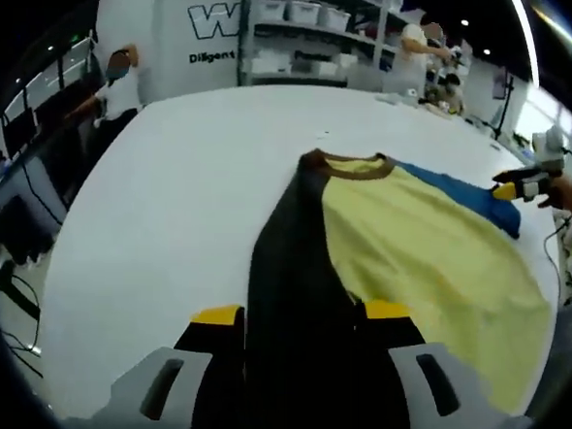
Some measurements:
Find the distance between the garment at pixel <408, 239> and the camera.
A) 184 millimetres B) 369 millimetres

A)

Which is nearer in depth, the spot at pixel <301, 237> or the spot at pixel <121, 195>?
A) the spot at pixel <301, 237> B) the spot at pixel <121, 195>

A)

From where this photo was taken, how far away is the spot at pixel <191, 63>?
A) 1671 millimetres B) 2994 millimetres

A)

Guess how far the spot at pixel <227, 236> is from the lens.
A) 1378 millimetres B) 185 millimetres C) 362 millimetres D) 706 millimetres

B)

